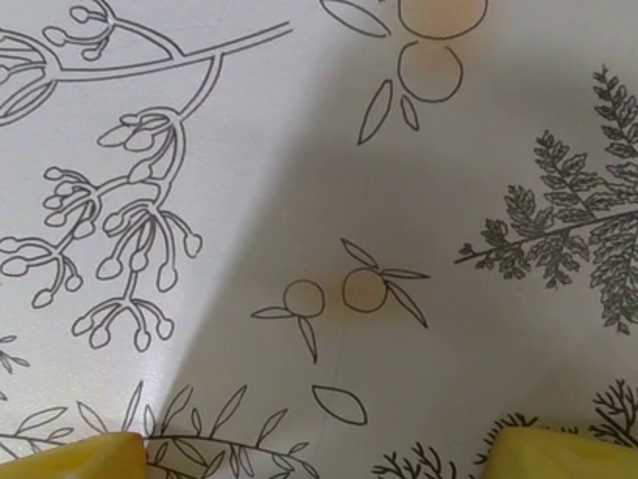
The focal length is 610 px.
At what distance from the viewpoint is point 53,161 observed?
0.095 meters

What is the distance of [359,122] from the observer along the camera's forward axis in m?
0.090

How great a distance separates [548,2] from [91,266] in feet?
0.259

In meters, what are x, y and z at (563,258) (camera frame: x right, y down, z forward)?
(0.035, 0.003, 0.088)

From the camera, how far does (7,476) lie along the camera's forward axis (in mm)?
75

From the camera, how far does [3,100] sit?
0.095 metres

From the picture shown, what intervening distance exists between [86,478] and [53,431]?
1.07 inches

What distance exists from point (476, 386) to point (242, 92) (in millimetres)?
56

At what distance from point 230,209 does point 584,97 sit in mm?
54

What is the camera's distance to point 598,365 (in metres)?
0.088

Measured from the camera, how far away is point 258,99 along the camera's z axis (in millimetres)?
91

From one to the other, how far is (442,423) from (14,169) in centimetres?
7.7

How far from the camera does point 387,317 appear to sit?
91 millimetres

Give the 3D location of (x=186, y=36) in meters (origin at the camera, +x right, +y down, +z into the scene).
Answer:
(-0.020, -0.031, 0.092)

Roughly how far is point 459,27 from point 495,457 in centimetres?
6.3

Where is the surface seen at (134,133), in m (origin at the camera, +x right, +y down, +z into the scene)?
(-0.028, -0.016, 0.093)

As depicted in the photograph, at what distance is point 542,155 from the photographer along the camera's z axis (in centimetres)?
8.7

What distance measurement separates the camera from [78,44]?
0.306ft
